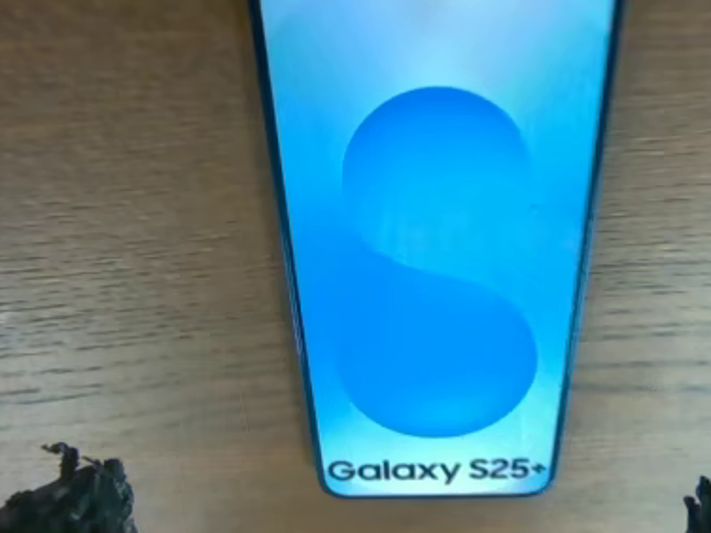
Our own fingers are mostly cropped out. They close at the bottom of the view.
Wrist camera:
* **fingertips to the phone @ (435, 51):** 90 millimeters
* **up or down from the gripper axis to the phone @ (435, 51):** up
